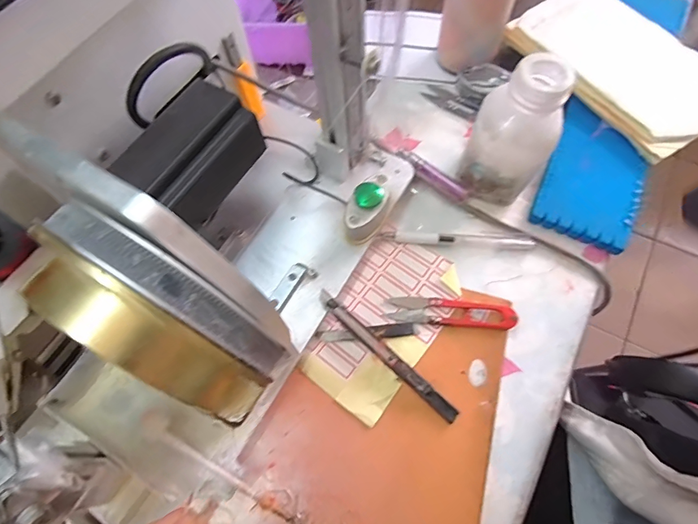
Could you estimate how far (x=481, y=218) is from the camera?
372 mm

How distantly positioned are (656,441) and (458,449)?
0.478ft

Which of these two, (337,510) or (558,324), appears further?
(558,324)

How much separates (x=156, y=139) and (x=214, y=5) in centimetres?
12.4

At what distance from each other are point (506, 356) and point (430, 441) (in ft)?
0.292

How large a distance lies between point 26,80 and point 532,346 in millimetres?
357

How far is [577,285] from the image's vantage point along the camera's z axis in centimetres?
34.3

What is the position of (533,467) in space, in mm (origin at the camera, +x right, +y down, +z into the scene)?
(130, 145, 292)

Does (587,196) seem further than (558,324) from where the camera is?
Yes

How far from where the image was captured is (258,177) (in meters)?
0.397

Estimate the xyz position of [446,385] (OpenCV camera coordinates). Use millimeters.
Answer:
(74, 94, 314)

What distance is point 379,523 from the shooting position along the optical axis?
0.280 m

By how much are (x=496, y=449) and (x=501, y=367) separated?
59mm

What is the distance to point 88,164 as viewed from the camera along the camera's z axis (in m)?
0.154

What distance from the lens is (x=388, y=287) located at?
1.141 ft

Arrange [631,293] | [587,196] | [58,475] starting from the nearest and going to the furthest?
[58,475] < [587,196] < [631,293]

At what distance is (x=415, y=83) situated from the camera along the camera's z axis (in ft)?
1.463

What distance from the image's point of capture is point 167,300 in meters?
0.144

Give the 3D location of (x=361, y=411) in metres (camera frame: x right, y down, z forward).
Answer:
(0.009, 0.111, 0.307)

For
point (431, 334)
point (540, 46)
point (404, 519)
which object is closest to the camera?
point (404, 519)

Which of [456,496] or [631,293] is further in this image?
[631,293]

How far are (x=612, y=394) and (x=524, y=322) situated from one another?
0.636 feet

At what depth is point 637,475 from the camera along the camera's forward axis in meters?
0.293
